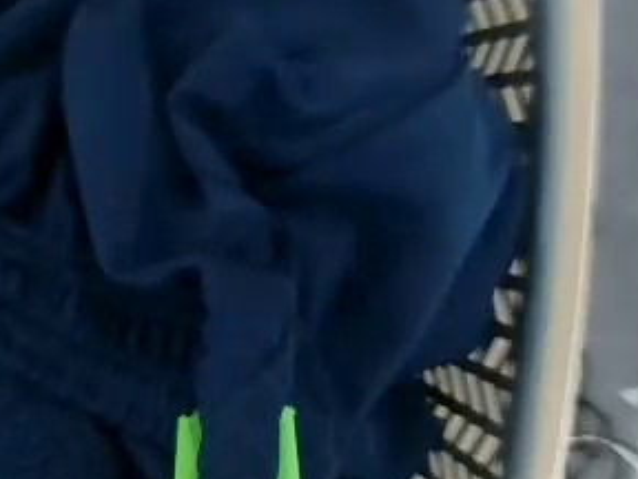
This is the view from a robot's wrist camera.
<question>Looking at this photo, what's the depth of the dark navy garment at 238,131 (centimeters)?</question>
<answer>about 19.8 centimeters</answer>
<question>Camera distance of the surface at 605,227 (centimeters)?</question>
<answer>about 147.6 centimeters</answer>
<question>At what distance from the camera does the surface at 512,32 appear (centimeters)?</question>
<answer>about 27.0 centimeters</answer>
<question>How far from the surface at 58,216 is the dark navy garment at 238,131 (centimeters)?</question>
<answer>about 4.9 centimeters</answer>
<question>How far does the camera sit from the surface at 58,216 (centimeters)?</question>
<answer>about 18.6 centimeters</answer>
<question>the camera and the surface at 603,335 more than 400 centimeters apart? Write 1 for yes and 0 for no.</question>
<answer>0</answer>
